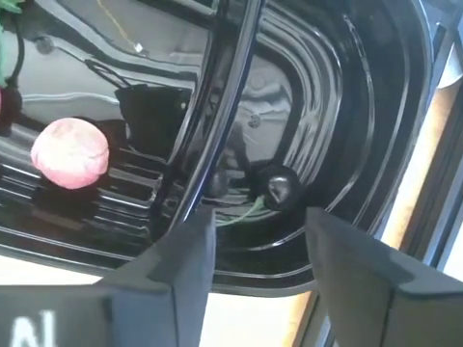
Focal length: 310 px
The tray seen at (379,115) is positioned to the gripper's right.
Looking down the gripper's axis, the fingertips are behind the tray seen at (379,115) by 6.2 centimeters.
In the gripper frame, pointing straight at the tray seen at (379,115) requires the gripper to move up.
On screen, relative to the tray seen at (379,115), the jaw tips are lower.
